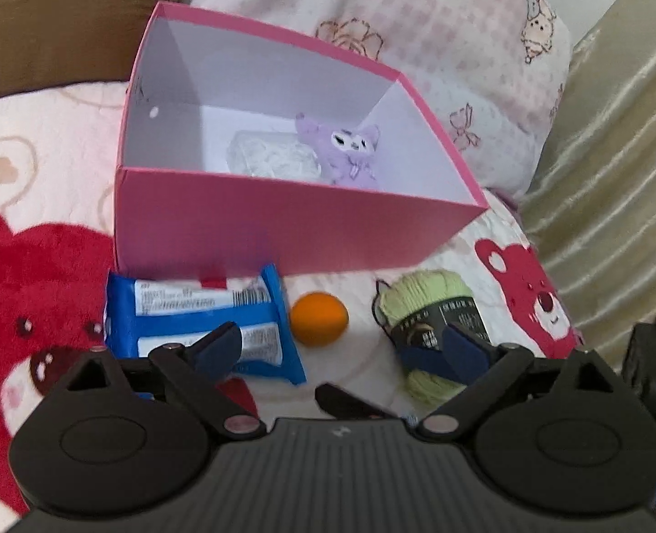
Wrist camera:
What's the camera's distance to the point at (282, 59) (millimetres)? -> 273
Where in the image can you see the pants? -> not visible
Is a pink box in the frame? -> yes
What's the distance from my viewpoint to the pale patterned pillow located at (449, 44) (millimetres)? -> 321
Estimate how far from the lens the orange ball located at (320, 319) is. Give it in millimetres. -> 214
